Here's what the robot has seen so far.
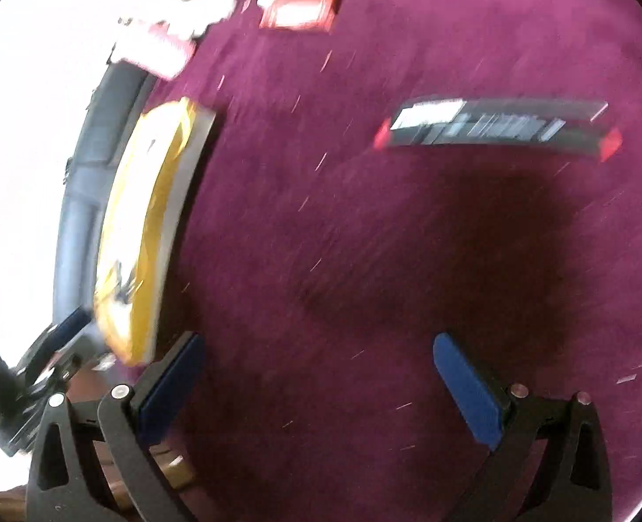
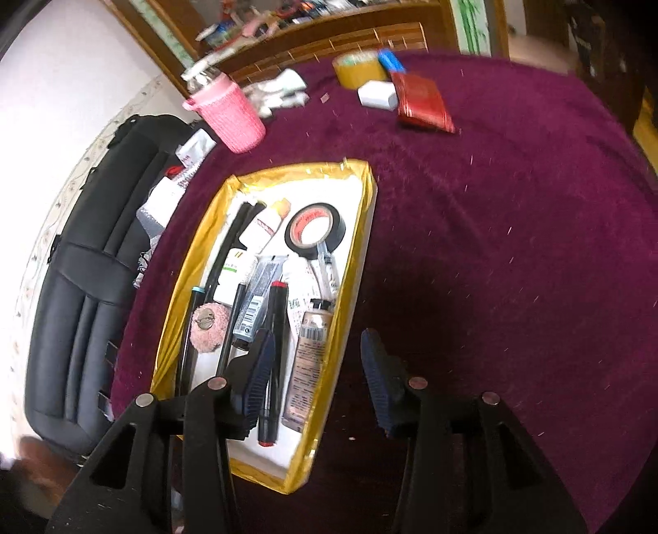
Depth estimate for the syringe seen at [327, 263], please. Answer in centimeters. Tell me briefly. I'd estimate 21.9 cm.
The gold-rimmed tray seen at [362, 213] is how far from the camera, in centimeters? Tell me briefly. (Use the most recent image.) Depth: 20.5 cm.
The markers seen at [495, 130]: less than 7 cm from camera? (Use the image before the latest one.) Nope.
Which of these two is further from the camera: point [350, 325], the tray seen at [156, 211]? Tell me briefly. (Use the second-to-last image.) The tray seen at [156, 211] is the farther one.
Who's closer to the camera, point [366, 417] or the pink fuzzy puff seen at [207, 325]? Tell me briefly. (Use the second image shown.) I'd say point [366, 417].
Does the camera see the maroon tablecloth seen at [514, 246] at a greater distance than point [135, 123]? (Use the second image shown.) Nope.
